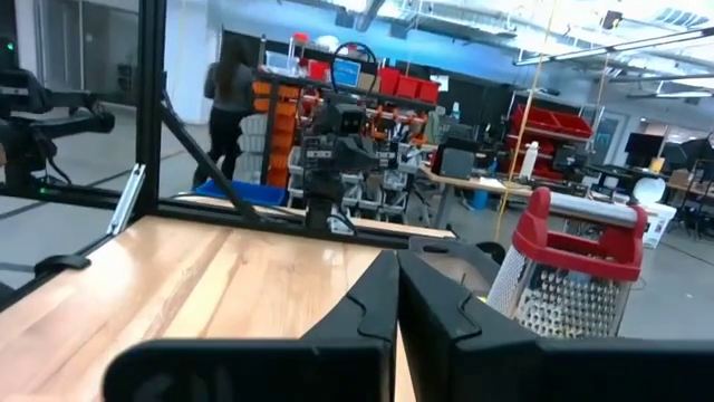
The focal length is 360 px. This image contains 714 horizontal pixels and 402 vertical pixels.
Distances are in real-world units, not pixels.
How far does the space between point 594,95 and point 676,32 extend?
1100 mm

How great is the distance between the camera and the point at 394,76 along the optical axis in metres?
2.273

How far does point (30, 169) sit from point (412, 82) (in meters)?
1.985

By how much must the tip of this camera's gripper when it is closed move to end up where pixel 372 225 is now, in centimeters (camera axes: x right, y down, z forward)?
(2.4, 3.8, 83.7)

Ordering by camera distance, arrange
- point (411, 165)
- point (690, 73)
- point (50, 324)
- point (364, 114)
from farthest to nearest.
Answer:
point (690, 73) → point (411, 165) → point (364, 114) → point (50, 324)

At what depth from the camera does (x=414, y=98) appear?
2308mm

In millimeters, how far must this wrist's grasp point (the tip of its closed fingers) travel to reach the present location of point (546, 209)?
323

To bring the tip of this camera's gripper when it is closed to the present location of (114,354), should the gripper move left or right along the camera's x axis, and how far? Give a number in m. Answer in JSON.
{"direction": "left", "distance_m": 0.280}

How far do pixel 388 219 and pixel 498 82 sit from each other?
3411 millimetres

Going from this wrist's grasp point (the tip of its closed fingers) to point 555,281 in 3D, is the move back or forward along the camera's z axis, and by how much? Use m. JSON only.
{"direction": "forward", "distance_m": 0.258}

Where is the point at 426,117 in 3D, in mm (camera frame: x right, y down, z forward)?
(447, -561, 2374)

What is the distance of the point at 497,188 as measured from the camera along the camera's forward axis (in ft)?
7.843

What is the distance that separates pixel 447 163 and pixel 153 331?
7.039 ft

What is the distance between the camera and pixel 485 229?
388.9 cm

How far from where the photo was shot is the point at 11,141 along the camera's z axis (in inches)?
26.92

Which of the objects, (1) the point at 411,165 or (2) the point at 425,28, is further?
(2) the point at 425,28

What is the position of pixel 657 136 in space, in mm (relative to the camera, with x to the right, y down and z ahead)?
(3894, -865, 4650)

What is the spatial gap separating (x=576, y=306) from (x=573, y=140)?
4.674m

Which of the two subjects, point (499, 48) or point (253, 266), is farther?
point (499, 48)

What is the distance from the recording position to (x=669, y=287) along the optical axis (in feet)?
10.792

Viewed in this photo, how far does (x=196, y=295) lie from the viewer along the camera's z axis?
1.719ft

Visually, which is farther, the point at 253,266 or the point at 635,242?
the point at 253,266

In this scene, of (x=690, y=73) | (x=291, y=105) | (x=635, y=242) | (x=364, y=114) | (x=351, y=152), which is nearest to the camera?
(x=635, y=242)

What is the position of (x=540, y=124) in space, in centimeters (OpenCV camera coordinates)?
(218.1, -94.4, 430.5)

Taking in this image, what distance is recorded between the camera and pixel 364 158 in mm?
599

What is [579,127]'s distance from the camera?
4.466m

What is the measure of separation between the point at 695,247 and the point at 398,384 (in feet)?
18.965
